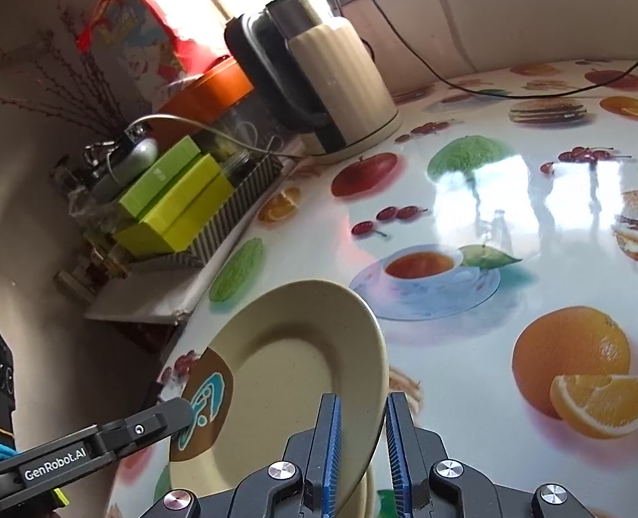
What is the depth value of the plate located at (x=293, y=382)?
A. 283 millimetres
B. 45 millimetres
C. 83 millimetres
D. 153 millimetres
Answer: D. 153 millimetres
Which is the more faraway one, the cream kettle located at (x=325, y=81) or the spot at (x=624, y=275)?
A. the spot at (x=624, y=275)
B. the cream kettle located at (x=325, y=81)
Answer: B. the cream kettle located at (x=325, y=81)
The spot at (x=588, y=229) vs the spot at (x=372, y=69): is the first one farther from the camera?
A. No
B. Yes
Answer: A. No
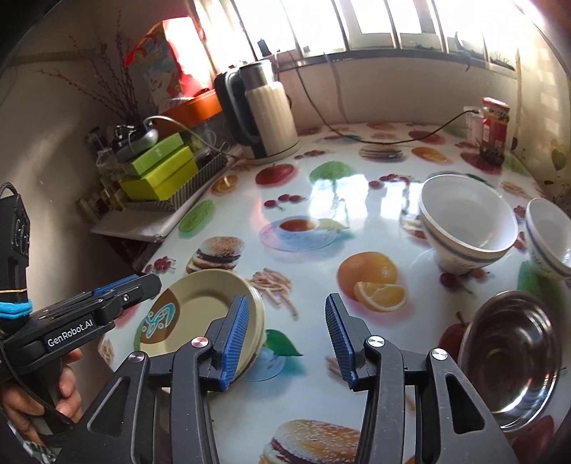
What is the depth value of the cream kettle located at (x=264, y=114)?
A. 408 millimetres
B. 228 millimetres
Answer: A. 408 millimetres
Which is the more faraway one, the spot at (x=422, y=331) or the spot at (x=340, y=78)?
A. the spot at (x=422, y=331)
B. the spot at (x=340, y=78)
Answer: B. the spot at (x=340, y=78)
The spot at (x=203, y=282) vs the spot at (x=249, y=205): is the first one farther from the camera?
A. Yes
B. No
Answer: B. No
